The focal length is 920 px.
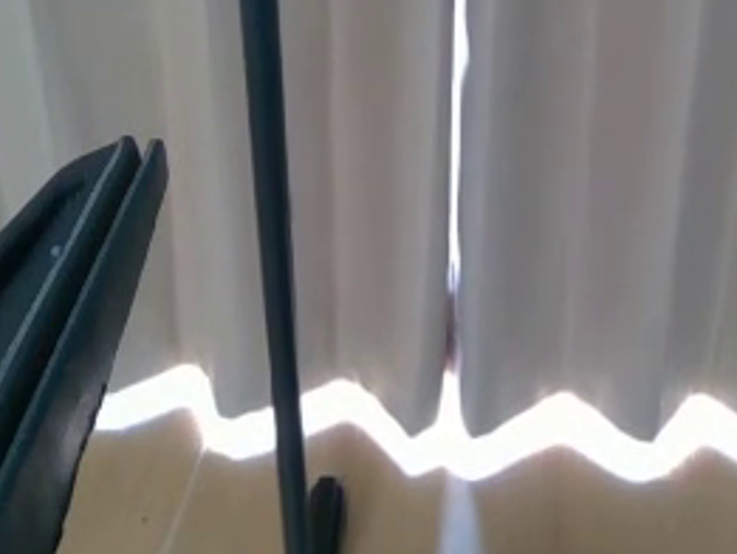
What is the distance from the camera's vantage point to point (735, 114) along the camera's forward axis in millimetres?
810

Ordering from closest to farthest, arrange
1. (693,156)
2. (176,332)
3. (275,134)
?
(275,134)
(693,156)
(176,332)

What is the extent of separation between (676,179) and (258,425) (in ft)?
1.778

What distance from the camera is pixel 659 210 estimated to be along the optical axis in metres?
0.870

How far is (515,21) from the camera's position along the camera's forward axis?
31.37 inches

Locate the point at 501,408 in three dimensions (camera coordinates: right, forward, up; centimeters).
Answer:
(15.2, 103.9, -14.5)

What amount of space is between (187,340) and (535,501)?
438mm

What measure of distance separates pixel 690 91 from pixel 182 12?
47.3 centimetres

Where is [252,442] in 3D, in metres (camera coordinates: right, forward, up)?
(-0.127, 1.060, -0.183)

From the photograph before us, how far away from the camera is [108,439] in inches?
42.10

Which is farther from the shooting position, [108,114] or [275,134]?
[108,114]

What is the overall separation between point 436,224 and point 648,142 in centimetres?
22.3

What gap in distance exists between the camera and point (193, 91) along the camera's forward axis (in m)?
0.901

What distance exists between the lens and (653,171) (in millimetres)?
851

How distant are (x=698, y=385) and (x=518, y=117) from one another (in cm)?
38.1

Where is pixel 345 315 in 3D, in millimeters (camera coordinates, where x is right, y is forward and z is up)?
(-23, 1048, -40)

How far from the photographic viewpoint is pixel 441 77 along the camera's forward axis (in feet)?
2.734

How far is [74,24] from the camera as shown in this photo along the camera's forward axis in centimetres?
88.6

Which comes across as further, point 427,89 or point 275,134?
point 427,89

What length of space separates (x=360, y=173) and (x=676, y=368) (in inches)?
15.61

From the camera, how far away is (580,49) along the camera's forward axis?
0.809m

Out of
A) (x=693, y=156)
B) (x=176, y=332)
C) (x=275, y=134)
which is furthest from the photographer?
(x=176, y=332)

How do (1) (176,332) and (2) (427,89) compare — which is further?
(1) (176,332)
